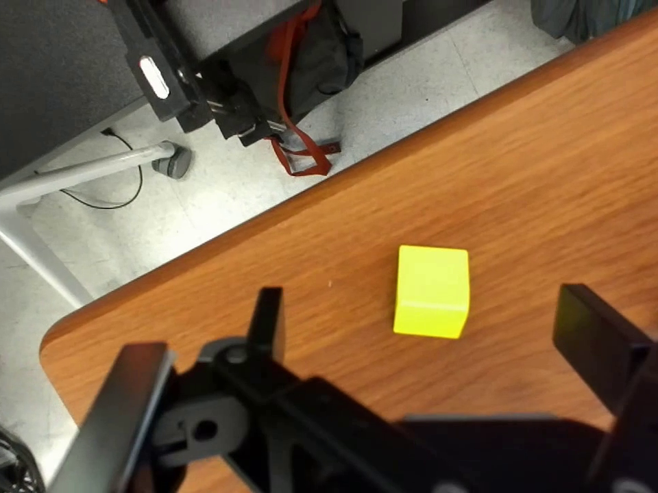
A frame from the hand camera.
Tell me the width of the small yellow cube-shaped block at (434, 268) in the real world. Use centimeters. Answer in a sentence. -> A grasp on the small yellow cube-shaped block at (434, 268) requires a jaw opening of about 2.9 cm.
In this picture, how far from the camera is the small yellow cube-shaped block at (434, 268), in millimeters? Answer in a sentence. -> Along the camera's viewing axis, the small yellow cube-shaped block at (434, 268) is 212 mm out.
